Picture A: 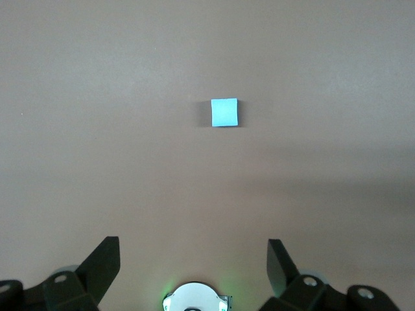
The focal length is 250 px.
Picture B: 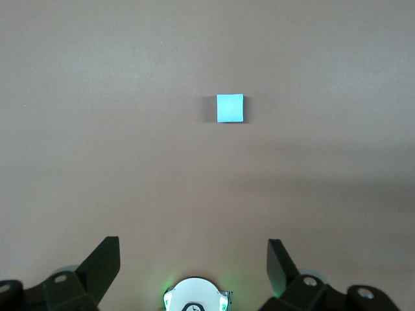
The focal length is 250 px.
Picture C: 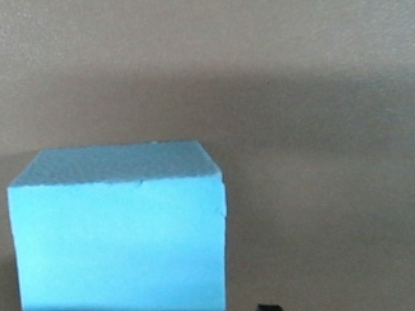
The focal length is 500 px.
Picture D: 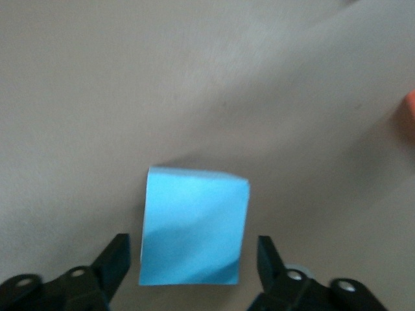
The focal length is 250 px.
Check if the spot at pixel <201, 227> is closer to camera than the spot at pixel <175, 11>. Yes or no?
Yes.

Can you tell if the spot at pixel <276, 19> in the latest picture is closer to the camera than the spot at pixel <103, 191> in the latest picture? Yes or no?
No.

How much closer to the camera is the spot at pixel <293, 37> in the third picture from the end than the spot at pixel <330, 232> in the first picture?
0.091 m.

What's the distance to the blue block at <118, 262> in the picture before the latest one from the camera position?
About 0.127 m.

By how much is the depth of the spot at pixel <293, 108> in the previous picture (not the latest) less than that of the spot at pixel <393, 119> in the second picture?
0.421 m.

